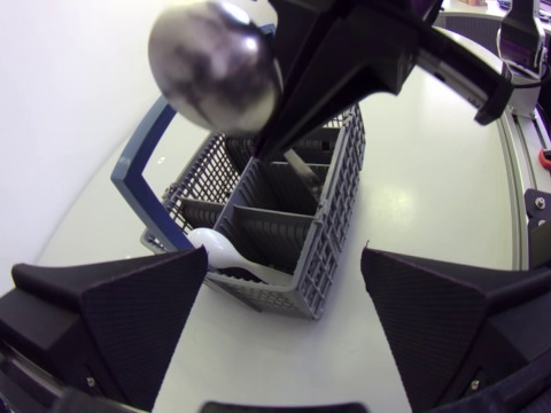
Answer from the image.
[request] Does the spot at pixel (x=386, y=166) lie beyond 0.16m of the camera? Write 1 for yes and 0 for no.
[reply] 1
